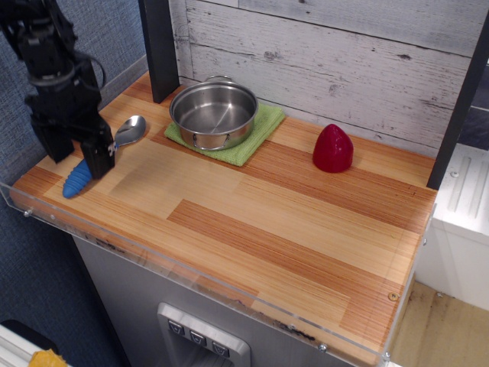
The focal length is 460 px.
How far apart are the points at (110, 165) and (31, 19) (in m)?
0.16
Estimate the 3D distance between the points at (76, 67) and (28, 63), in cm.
3.9
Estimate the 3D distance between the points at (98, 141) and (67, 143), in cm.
7.8
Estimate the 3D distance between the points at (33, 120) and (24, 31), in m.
0.10
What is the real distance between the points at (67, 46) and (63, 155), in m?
0.14
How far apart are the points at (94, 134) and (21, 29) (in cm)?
10.4
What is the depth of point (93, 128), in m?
0.41
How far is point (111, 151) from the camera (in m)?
0.43
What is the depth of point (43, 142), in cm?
46.1
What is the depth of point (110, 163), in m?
0.47
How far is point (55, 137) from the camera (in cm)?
46.7
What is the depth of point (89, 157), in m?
0.43
